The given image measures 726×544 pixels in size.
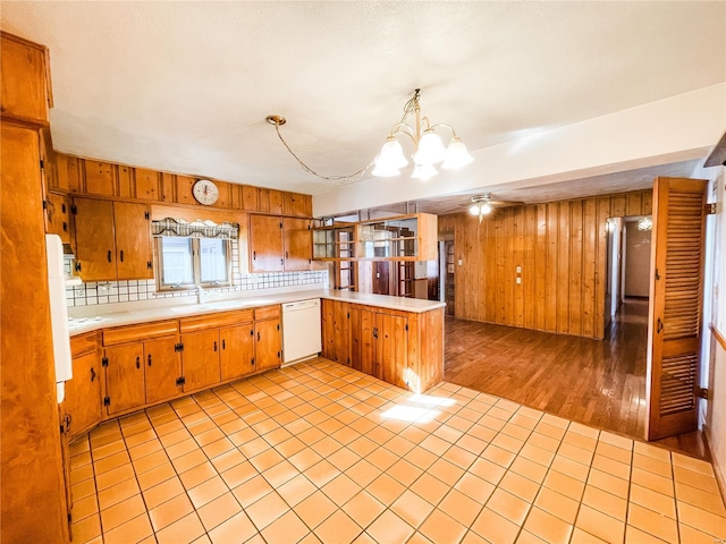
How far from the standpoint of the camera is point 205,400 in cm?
318

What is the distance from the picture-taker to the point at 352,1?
1.24m

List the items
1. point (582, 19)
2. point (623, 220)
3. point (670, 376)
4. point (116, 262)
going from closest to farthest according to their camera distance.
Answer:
point (582, 19), point (670, 376), point (116, 262), point (623, 220)

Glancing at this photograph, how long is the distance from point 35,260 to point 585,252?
656 cm

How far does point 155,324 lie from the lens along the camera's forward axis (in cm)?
299

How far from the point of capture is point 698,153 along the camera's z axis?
6.80 feet

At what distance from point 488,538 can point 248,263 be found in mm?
3777

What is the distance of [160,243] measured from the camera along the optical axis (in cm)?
362

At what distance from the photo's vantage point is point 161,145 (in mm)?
2740

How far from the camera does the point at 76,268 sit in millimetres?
2920

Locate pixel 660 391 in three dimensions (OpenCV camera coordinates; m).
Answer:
(2.36, 0.95, 2.37)

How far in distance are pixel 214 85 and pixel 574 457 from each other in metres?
3.53

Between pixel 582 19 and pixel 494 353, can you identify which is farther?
pixel 494 353

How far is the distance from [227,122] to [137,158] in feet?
4.71

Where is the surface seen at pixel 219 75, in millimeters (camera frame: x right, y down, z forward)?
(-833, -1142, 1733)

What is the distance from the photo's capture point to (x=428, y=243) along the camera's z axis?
3609mm

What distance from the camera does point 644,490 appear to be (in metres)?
1.89

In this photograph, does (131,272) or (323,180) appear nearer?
(131,272)

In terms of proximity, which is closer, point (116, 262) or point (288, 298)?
point (116, 262)

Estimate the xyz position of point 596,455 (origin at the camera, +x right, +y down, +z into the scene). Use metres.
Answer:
(1.73, 1.36, 2.22)

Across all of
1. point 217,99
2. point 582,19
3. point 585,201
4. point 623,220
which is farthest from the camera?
point 623,220

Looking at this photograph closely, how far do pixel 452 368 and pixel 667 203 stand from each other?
272 cm

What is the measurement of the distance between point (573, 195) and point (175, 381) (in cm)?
605
